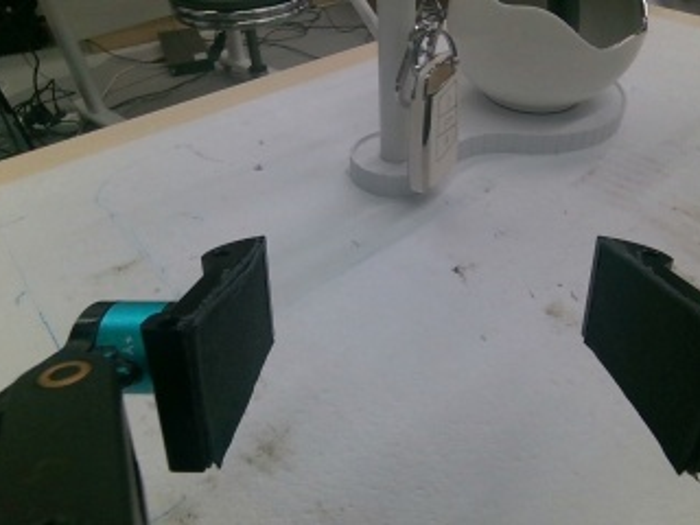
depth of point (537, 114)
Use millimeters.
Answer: ~333 mm
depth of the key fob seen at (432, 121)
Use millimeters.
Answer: ~251 mm
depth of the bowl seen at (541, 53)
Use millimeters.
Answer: ~280 mm
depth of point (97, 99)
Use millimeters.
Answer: ~1601 mm
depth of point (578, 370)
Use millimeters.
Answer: ~196 mm
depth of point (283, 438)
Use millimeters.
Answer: ~184 mm
